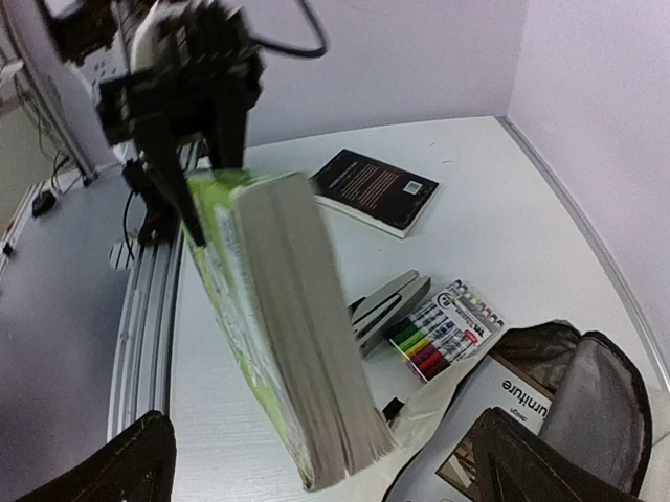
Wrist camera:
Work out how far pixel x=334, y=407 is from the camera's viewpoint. It's 12.5 centimeters away.
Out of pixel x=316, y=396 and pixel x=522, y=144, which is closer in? Pixel x=316, y=396, it seems.
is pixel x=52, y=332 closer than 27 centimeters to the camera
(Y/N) N
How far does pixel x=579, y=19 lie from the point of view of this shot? Estimated at 43.7 centimeters.
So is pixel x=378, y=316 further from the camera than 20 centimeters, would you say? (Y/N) Y
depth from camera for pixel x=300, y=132 I'd say 78.0 centimeters.
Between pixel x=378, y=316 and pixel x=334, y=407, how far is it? Best guess: 34.0 centimeters.
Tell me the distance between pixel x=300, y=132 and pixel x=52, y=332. ~65.7 centimeters
